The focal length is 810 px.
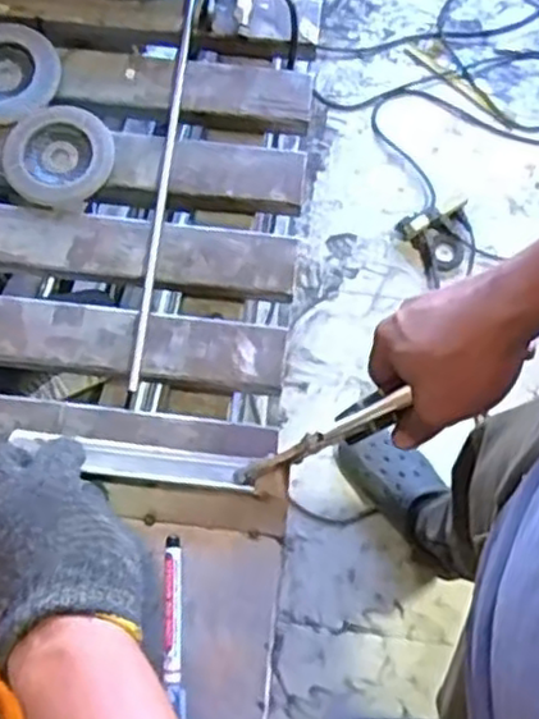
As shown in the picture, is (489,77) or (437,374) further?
(489,77)

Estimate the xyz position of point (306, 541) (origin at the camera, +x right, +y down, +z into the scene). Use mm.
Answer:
(62, 311, 1416)

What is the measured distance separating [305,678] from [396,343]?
987 millimetres

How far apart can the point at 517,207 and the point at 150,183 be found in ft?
3.681

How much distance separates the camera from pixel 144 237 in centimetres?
62.1

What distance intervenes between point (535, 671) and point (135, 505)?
11.58 inches

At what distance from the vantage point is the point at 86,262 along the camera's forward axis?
618mm

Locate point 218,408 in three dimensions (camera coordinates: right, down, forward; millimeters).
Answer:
(-40, 37, 621)

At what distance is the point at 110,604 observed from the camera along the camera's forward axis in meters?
0.443

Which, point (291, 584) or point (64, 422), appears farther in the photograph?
point (291, 584)

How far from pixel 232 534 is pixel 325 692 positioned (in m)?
0.895

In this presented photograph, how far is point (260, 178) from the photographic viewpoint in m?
0.641

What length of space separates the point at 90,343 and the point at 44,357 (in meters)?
0.035

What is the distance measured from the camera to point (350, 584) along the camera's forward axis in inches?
54.99

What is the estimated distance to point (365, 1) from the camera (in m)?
1.703

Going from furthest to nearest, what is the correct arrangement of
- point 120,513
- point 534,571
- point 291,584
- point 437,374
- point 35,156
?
point 291,584 > point 35,156 > point 120,513 > point 437,374 > point 534,571

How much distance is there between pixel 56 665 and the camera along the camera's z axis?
41.2 cm

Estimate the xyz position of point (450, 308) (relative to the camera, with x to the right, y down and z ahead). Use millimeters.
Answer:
(111, -32, 502)

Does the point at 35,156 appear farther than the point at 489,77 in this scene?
No

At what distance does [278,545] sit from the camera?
56.9cm

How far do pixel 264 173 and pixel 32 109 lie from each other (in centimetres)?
19.5

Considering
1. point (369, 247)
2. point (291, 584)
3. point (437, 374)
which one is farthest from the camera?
point (369, 247)

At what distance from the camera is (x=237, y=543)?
1.852 feet
